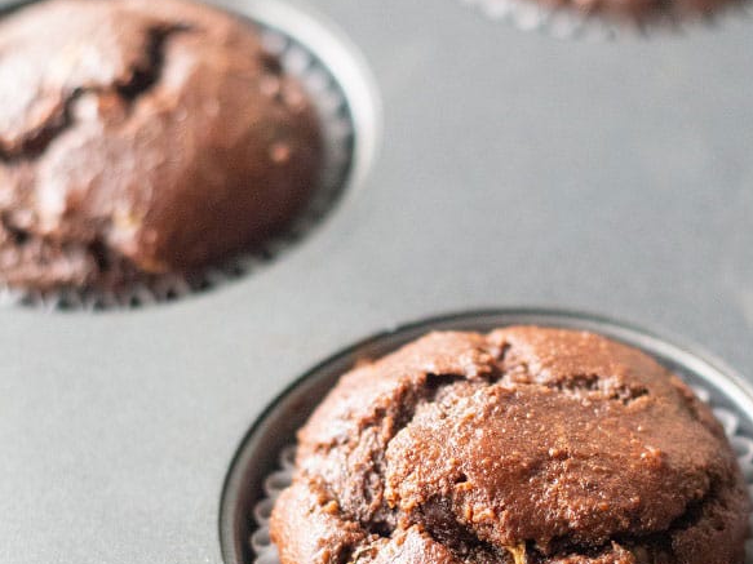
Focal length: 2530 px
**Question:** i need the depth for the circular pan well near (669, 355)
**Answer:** That's 33.8 cm.

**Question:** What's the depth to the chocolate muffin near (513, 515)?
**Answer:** Looks like 30.7 cm.

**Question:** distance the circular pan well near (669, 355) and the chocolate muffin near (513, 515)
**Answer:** Around 4.3 cm.

